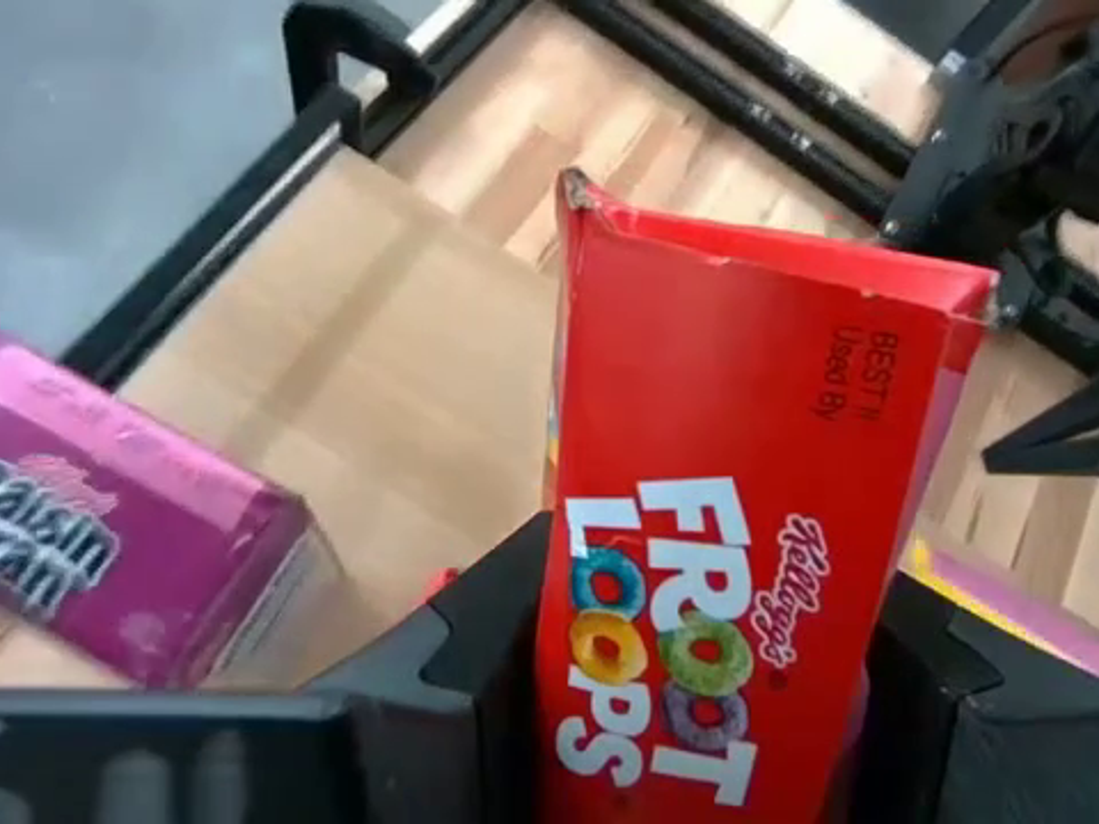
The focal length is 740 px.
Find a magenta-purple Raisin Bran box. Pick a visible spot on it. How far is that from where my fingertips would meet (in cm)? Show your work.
Where the fingertips would meet: at (678, 547), depth ≈ 11.0 cm
Magenta-purple Raisin Bran box: at (58, 506), depth ≈ 12.7 cm
Ahead = object depth - fingertip depth = 12.7 - 11.0 = 1.7 cm
Right of the fingertips ≈ -10.5 cm
Down from the fingertips ≈ -0.4 cm
Straight-line distance = sqrt(ahead^2 + right^2 + down^2) = sqrt(1.7^2 + (-10.5)^2 + (-0.4)^2) = 10.6 cm
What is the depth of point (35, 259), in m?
1.171
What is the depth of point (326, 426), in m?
0.262
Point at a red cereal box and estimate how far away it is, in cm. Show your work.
Pixel: (765, 353)
Opposite edges: (553, 497), (912, 514)
Apparent size = sqrt((912 - 553)^2 + (514 - 497)^2) = 359 px
Real size ≈ 3.0 cm
Depth = focal length * real size / apparent size = 740 * 3.0 / 359 = 6.2 cm
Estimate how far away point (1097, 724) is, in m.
0.045
